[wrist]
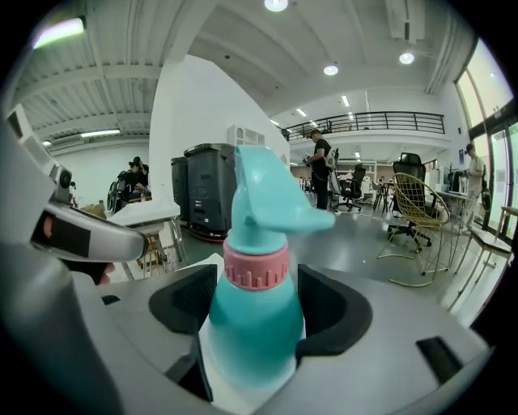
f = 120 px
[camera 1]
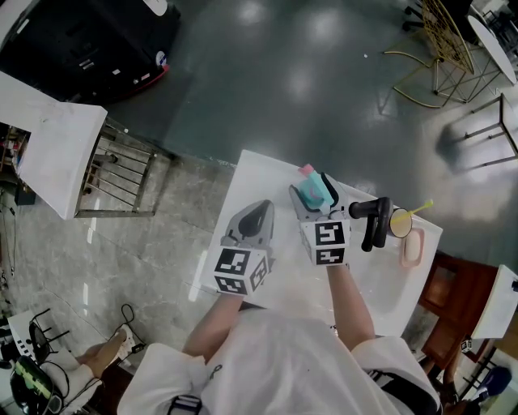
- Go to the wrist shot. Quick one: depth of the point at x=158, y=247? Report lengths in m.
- The point at x=158, y=247 sits about 0.83 m away.
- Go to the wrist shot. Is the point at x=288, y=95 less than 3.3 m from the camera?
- no
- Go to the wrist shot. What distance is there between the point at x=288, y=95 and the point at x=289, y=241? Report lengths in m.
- Approximately 6.76 m.
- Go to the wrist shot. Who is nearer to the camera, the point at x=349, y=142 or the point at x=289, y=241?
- The point at x=289, y=241, by the look of it.
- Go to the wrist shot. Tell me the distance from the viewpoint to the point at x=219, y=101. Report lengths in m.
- Around 2.14 m.
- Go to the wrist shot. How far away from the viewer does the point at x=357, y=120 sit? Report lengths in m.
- That's 3.62 m.
